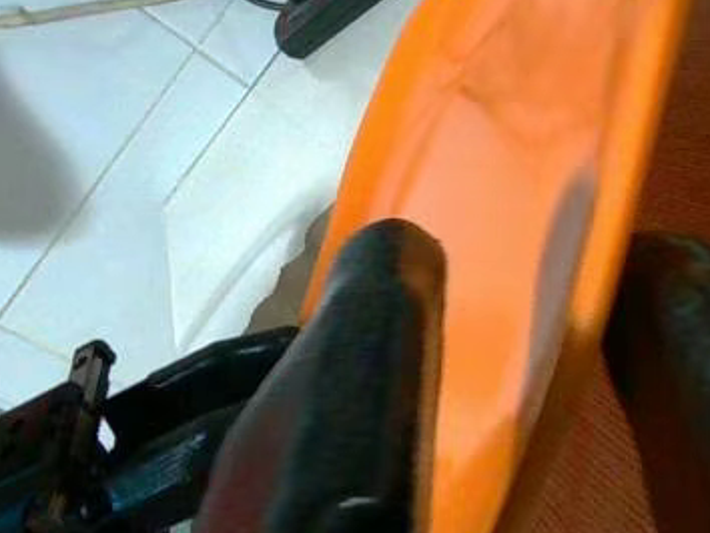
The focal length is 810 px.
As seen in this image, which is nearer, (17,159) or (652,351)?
(652,351)

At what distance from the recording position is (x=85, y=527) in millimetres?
262

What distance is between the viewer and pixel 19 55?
659 millimetres

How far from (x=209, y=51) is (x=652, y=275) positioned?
2.134 ft

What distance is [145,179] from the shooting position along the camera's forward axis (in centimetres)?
71.9

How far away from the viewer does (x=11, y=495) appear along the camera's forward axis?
25.8cm

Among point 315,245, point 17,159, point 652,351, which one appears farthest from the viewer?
point 17,159

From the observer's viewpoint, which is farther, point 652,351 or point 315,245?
point 315,245

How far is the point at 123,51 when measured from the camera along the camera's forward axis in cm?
67.4

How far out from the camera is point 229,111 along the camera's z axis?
70.6 cm

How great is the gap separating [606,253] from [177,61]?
65.3 centimetres

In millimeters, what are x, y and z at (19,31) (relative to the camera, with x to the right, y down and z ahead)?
(-260, -185, 651)

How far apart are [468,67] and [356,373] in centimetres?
17.1

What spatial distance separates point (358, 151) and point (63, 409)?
0.131 metres

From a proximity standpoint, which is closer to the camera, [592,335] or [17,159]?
[592,335]

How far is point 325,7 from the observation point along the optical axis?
53.2 centimetres

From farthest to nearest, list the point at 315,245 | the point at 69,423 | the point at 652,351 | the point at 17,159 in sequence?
the point at 17,159, the point at 315,245, the point at 69,423, the point at 652,351

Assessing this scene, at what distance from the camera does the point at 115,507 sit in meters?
0.264

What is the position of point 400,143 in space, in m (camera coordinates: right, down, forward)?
(0.015, -0.042, 0.275)

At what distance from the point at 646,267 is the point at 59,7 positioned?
25.83 inches

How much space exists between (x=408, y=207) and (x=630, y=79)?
174mm

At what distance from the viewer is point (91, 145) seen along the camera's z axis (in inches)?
27.56

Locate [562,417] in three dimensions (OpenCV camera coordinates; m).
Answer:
(0.021, 0.015, 0.080)
